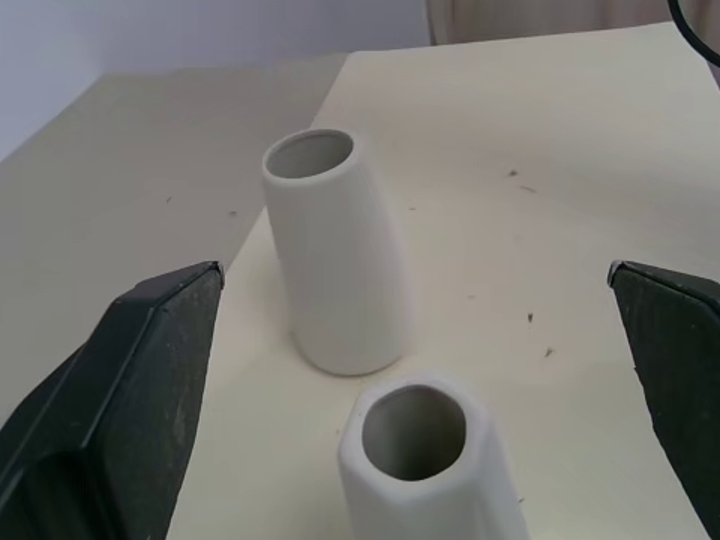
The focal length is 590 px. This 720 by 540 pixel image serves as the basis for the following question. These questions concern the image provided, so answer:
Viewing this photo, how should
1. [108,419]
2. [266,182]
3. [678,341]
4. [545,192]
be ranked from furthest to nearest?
[545,192], [266,182], [678,341], [108,419]

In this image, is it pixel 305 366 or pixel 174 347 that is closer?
pixel 174 347

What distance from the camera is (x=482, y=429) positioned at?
17.1cm

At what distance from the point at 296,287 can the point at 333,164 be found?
0.07 meters

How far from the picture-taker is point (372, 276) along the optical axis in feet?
1.06

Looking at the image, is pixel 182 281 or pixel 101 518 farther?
pixel 182 281

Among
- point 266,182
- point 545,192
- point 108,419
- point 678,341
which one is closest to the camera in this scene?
point 108,419

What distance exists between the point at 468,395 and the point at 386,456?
3.3 centimetres

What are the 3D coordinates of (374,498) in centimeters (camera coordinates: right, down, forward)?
(0.4, 6.5, 17.3)

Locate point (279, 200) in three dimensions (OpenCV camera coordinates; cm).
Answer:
(-4.1, -3.6, 30.2)

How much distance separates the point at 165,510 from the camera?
7.8 cm

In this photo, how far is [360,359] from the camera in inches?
14.06

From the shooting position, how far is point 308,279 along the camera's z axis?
1.083 ft

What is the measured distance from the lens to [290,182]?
292 millimetres

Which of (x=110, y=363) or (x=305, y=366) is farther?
(x=305, y=366)

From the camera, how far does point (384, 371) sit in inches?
14.46

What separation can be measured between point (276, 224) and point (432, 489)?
0.19 meters

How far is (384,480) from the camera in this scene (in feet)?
0.56

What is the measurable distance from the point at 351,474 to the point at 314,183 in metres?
0.15

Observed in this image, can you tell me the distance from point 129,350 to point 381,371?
30.5cm

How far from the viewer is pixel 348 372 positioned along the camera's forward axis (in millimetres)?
365

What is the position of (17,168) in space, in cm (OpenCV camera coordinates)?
(-42.1, -12.5, 71.4)
